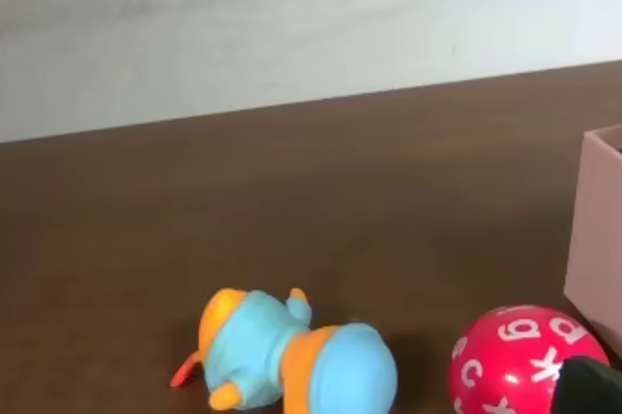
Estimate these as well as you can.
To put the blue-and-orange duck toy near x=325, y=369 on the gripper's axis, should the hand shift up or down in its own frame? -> down
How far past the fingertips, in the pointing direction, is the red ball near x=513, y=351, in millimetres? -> 113 millimetres
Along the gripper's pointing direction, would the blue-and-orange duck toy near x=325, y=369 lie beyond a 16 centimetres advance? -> no
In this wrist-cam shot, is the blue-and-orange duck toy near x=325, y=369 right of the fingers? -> yes
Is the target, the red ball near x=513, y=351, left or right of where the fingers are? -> right
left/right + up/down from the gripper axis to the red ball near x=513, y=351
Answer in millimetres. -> right 95 millimetres, down 93 millimetres
